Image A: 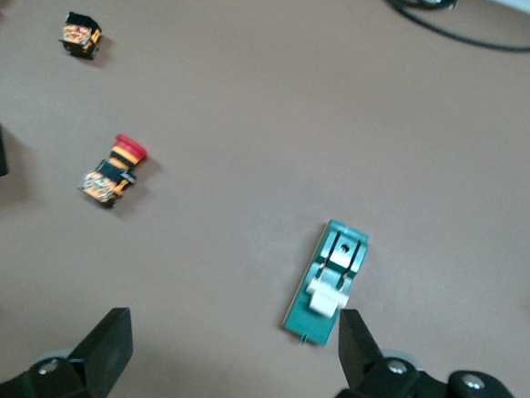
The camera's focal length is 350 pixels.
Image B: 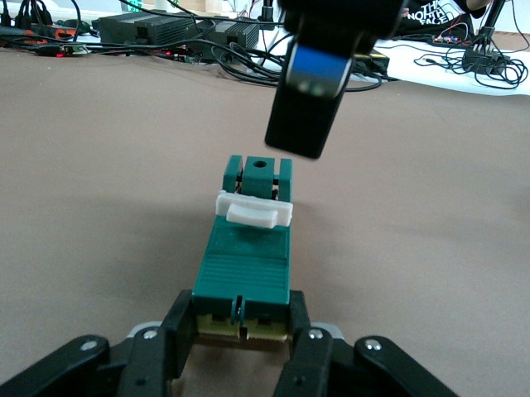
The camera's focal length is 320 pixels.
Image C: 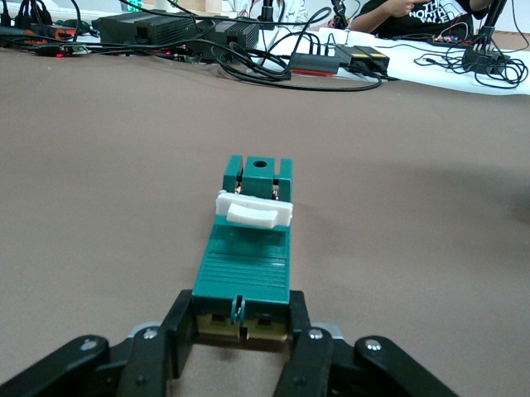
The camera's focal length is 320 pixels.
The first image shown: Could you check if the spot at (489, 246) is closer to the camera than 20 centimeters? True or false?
false

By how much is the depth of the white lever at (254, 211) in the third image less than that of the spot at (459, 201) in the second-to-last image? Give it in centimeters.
11.3 centimeters

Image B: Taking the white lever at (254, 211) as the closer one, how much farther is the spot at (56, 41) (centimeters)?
approx. 45.1 centimeters

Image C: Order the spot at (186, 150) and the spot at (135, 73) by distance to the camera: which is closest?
the spot at (186, 150)

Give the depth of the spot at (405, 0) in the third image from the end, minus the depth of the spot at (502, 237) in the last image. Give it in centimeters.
24.0 centimeters

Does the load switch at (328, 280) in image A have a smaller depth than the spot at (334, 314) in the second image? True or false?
false

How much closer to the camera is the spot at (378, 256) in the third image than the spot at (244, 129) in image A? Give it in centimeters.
21.6 centimeters

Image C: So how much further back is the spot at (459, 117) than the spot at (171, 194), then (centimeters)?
approx. 20.0 centimeters

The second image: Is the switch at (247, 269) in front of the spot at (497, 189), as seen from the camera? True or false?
true

